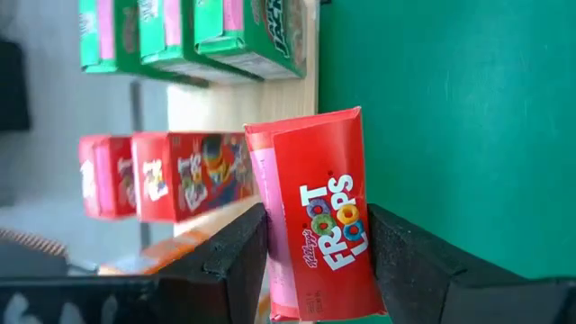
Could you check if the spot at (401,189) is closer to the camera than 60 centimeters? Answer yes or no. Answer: yes
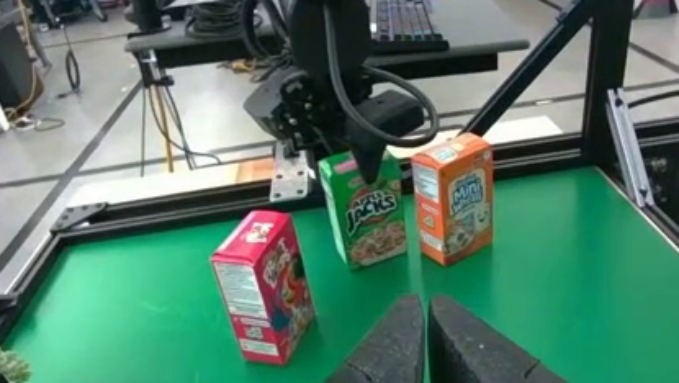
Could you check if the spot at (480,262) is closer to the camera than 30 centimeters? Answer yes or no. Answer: no
